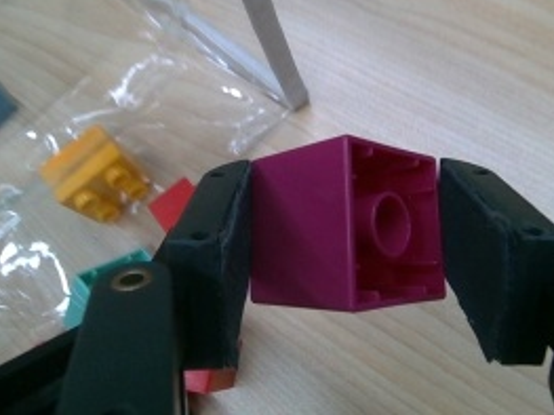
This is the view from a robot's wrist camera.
If my eyes are on the magenta brick near (346, 224) and I'm where the camera is, should I glance left or right to spot the yellow brick near (91, 171)?
Left.

To crop this photo so the magenta brick near (346, 224) stays in but the yellow brick near (91, 171) is cut off, which side should I trim from, left or right?
Left.

Which fits the blank to make this false, farther from or closer to: 'the magenta brick near (346, 224) is ___ the camera than the yellow brick near (91, 171)'?
Farther from.

